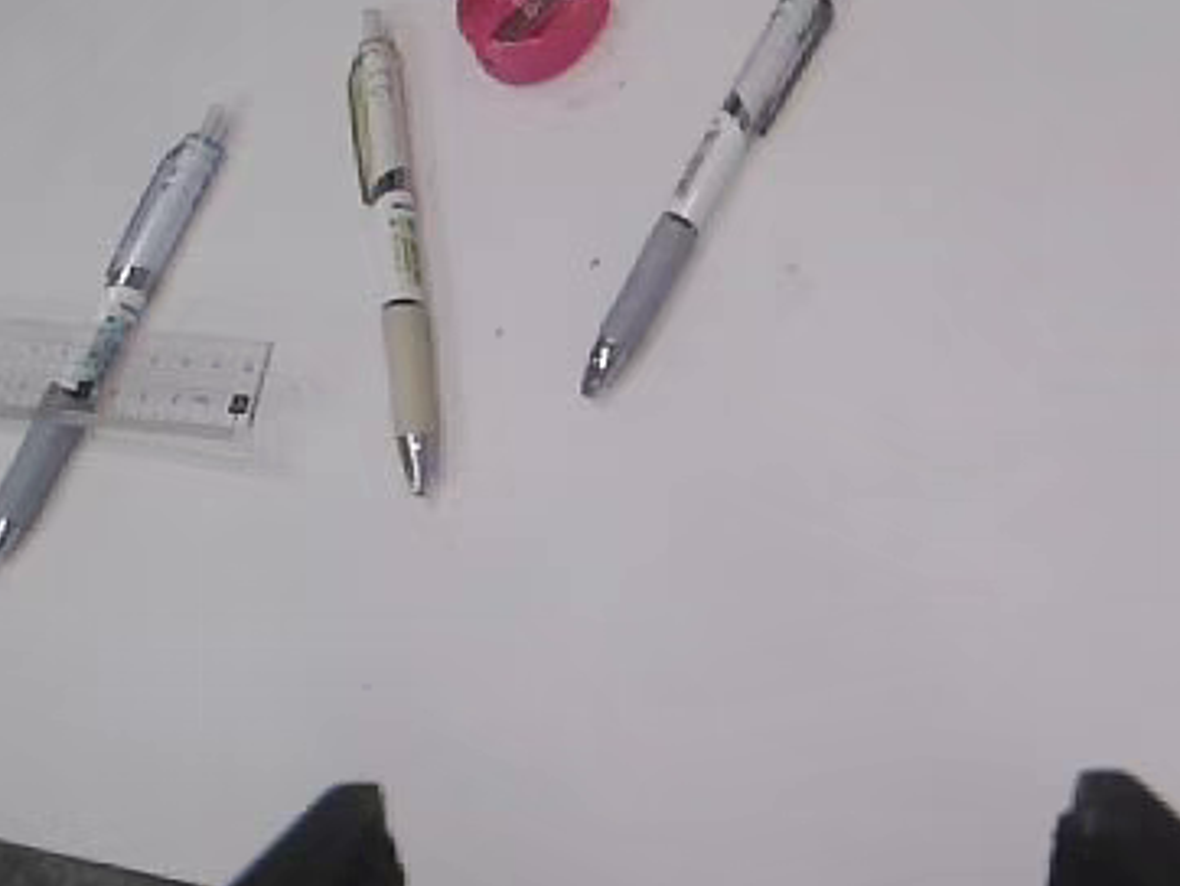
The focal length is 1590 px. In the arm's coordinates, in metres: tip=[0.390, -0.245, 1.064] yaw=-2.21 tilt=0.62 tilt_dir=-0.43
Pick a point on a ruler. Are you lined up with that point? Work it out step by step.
Ruler: pixel (190, 385)
Spot straight below the gripper: (869, 788)
Offset right in the picture ≈ -0.184 m
Offset up in the picture ≈ 0.111 m
Picture right, in the arm's axes = (cos(yaw), sin(yaw)) = (cos(-2.21), sin(-2.21)) = (-0.597, -0.803)
Picture up, in the arm's axes = (-sin(yaw), cos(yaw)) = (0.803, -0.597)
Move = offset right × picture right + offset up × picture up = -0.184 × (-0.597, -0.803) + 0.111 × (0.803, -0.597) = (0.199, 0.081) m
Target = tip + move = (0.390, -0.245) + (0.199, 0.081) = (0.589, -0.164) m
Distance to move = √(0.199² + 0.081²) = 0.215 m
Lined up (within 0.02 m)? 0.215 ≥ 0.02, so no
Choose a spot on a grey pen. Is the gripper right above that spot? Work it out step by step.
Grey pen: pixel (66, 405)
Spot straight below the gripper: (869, 788)
Offset right in the picture ≈ -0.221 m
Offset up in the picture ≈ 0.108 m
Picture right, in the arm's axes = (cos(yaw), sin(yaw)) = (cos(-2.21), sin(-2.21)) = (-0.597, -0.803)
Picture up, in the arm's axes = (-sin(yaw), cos(yaw)) = (0.803, -0.597)
Move = offset right × picture right + offset up × picture up = -0.221 × (-0.597, -0.803) + 0.108 × (0.803, -0.597) = (0.219, 0.113) m
Target = tip + move = (0.390, -0.245) + (0.219, 0.113) = (0.609, -0.132) m
Distance to move = √(0.219² + 0.113²) = 0.246 m
Lined up (within 0.02 m)? 0.246 ≥ 0.02, so no
